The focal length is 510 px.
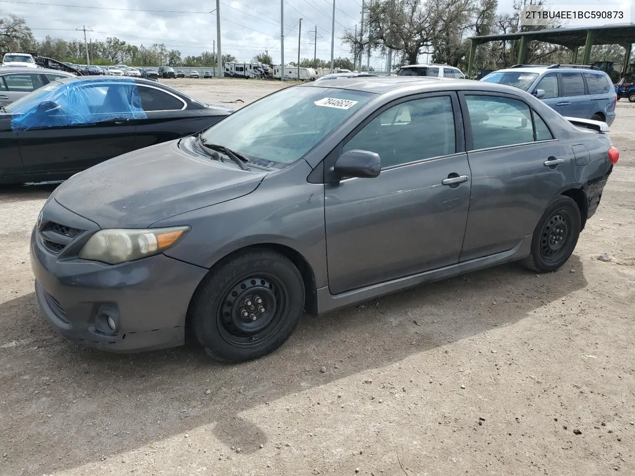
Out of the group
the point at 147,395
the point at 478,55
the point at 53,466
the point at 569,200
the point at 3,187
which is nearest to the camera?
the point at 53,466

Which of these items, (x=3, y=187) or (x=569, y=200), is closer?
(x=569, y=200)

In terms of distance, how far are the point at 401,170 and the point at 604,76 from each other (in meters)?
11.4

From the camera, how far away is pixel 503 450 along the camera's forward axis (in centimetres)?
250

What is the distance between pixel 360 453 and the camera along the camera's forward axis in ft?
8.02

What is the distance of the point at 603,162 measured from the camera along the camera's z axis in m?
4.61

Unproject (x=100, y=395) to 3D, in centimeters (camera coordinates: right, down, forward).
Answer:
(-117, 85, 277)

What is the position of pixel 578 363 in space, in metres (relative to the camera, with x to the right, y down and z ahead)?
(1.66, 0.80, 3.26)

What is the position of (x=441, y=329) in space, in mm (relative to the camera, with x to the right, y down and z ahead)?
(872, 648, 3615)

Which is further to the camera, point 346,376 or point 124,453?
point 346,376

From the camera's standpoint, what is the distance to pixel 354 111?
3.36m

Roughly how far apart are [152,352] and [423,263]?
1926 mm

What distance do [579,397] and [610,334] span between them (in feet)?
3.10

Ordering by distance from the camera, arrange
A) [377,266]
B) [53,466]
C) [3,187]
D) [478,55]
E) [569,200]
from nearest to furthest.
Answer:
[53,466] < [377,266] < [569,200] < [3,187] < [478,55]

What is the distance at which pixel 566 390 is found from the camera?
117 inches

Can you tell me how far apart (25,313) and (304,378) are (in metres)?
2.08

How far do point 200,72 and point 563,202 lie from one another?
81842 millimetres

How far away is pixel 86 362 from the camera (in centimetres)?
305

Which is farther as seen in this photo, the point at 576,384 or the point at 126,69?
the point at 126,69

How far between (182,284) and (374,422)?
1230 millimetres

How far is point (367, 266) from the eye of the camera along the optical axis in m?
3.38

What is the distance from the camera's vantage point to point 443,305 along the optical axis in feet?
13.1

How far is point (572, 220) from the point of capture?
4.58 meters
